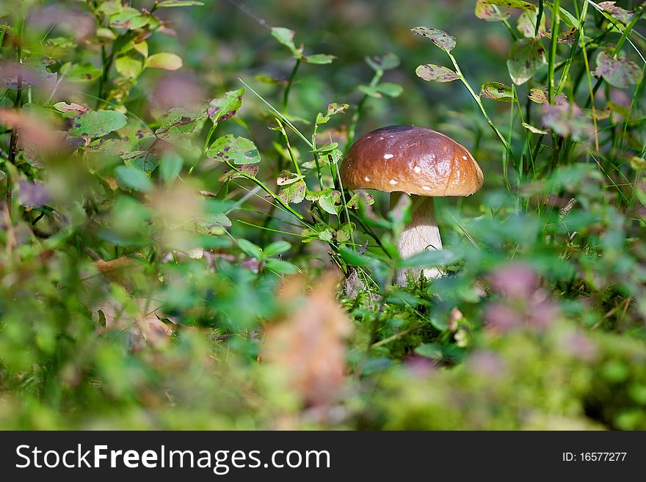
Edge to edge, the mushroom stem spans 3.1 centimetres.
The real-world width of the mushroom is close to 8.8 centimetres.
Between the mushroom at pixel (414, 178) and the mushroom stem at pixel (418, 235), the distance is 7.5 centimetres.
